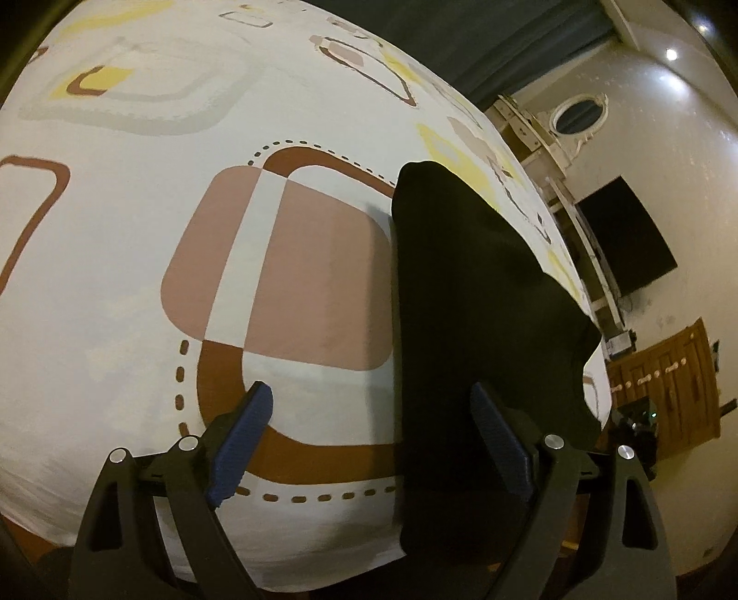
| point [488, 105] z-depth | 2.34 m |
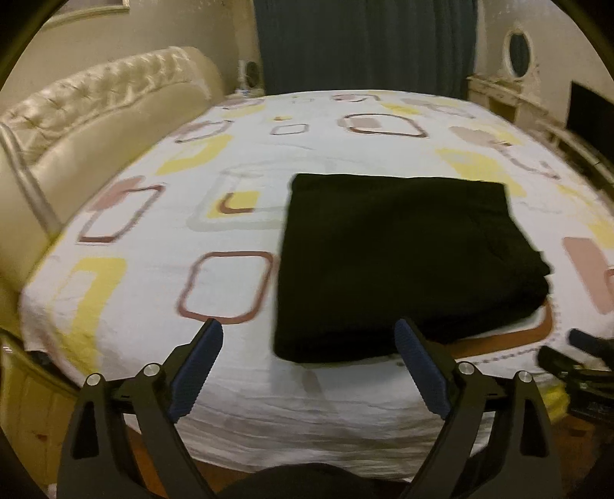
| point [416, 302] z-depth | 0.15 m |
